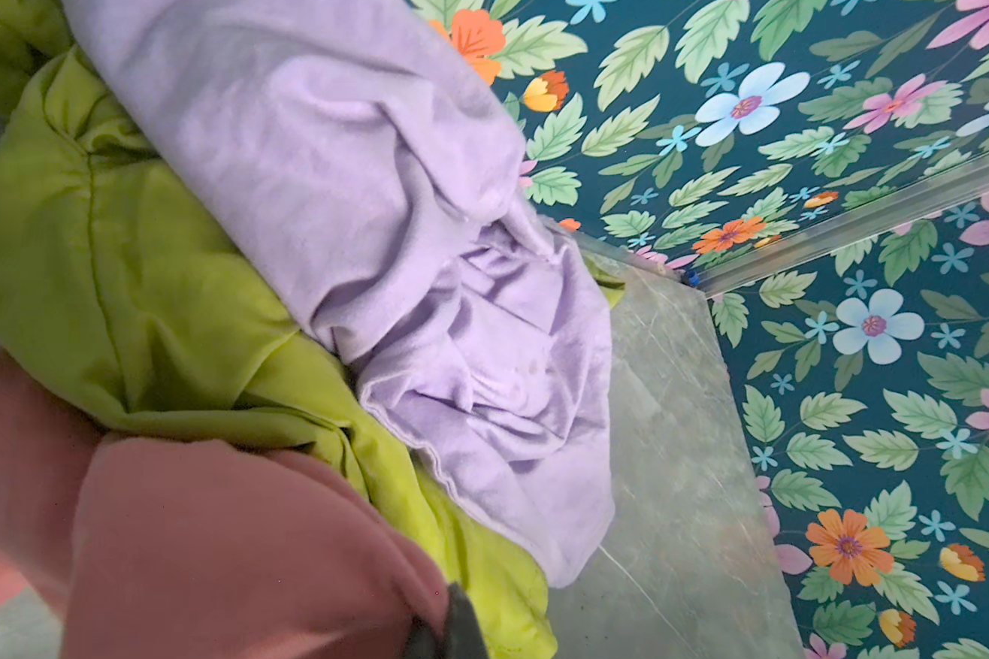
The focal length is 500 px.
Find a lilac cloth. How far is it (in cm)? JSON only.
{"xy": [314, 110], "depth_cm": 16.4}
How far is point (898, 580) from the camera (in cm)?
61.1
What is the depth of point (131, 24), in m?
0.166
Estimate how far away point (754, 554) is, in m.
0.608
